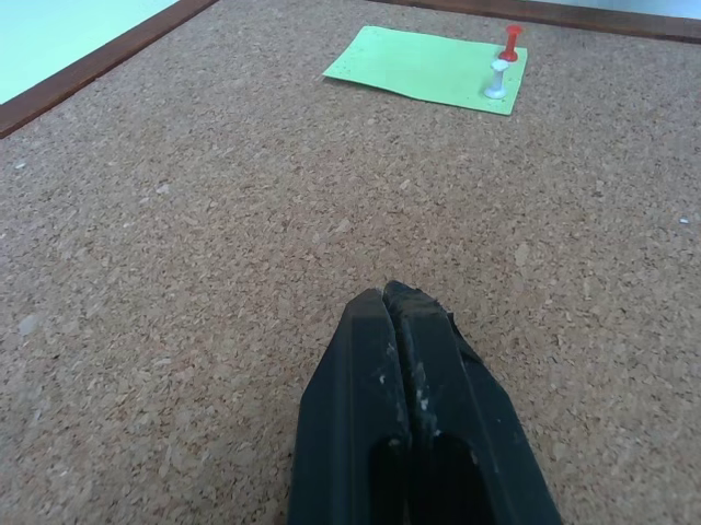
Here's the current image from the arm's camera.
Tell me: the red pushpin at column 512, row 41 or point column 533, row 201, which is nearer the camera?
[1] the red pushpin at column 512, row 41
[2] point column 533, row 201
[2] point column 533, row 201
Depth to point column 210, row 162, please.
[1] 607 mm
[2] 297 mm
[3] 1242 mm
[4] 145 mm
[4] 145 mm
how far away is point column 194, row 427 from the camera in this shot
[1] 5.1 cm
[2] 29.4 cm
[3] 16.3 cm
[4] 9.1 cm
[4] 9.1 cm
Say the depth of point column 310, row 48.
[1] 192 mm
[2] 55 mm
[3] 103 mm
[1] 192 mm
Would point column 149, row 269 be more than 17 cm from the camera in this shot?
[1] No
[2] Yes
[1] No
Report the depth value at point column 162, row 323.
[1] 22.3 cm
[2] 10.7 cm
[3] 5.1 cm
[2] 10.7 cm
